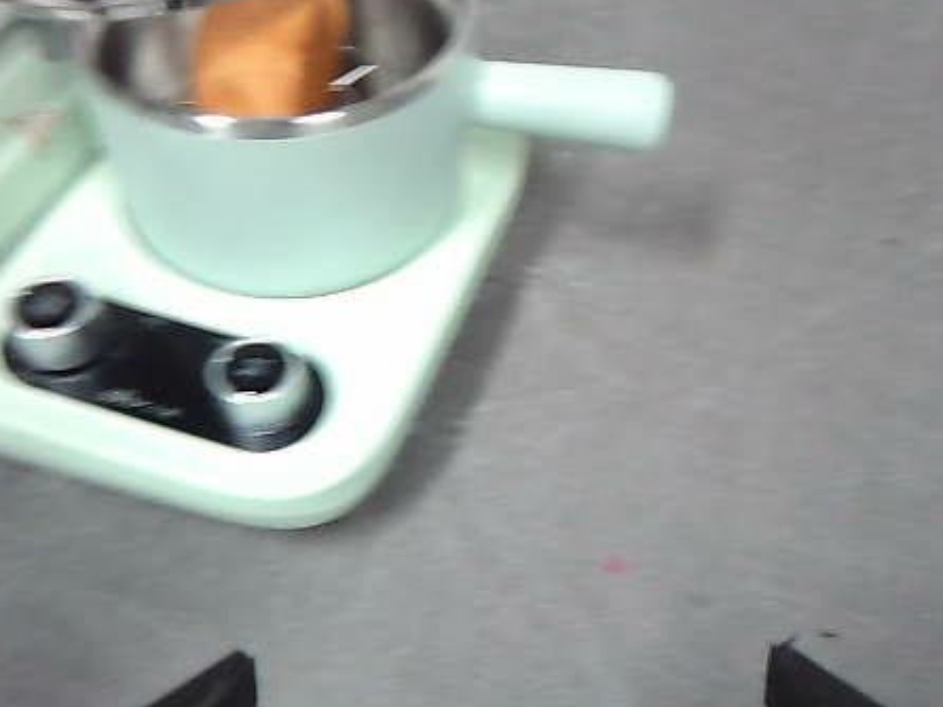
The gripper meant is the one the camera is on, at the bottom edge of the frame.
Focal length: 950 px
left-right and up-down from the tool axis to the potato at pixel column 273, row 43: left: 9.0cm; up: 8.5cm
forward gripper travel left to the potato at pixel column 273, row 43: 29.6cm
